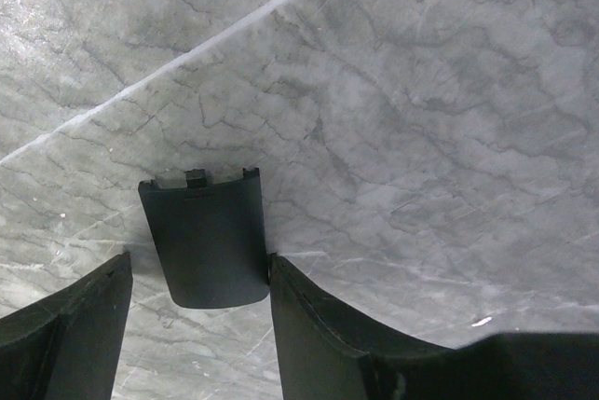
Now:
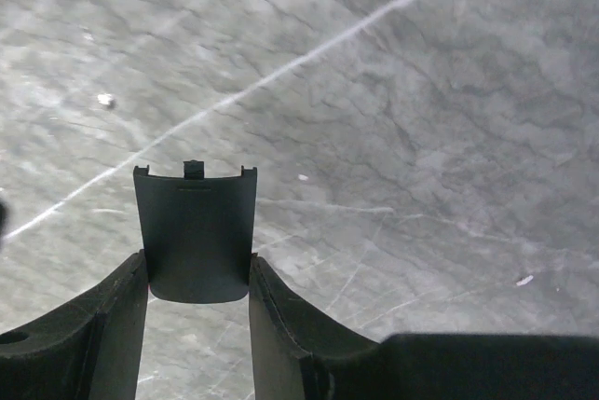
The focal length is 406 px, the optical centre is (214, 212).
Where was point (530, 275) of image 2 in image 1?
[488, 317]
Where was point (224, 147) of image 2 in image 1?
[86, 182]
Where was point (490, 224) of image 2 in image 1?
[447, 267]
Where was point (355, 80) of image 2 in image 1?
[268, 90]
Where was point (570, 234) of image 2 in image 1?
[542, 276]
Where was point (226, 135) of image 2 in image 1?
[86, 166]
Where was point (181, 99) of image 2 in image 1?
[6, 116]
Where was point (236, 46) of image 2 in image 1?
[74, 36]
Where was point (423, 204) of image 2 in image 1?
[364, 247]
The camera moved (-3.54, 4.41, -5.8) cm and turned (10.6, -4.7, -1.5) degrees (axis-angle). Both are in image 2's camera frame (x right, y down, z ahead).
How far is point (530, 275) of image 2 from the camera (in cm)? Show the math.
In image 1: (488, 317)
Lens distortion: small
Without the rotation = (488, 317) rotated by (-10.6, 4.7, 1.5) degrees = (558, 421)
Parallax in y = 421 - 275 = 146 px
Pixels from centre = 421 - 212 = 209 px
Depth = (focal length × move down - pixels from centre × move ahead) / parallax = (406 × 4.41 - 209 × (-5.8)) / 146 = (1790.46 - (-1212.2)) / 146 = 3002.66 / 146 = 20.6 cm
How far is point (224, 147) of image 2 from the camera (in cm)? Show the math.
In image 1: (86, 182)
Lens distortion: small
Without the rotation = (86, 182) rotated by (-10.6, 4.7, 1.5) degrees = (121, 254)
Parallax in y = 254 - 147 = 107 px
Pixels from centre = 254 - 212 = 42 px
Depth = (focal length × move down - pixels from centre × move ahead) / parallax = (406 × 4.41 - 42 × (-5.8)) / 107 = (1790.46 - (-243.6)) / 107 = 2034.06 / 107 = 19.0 cm
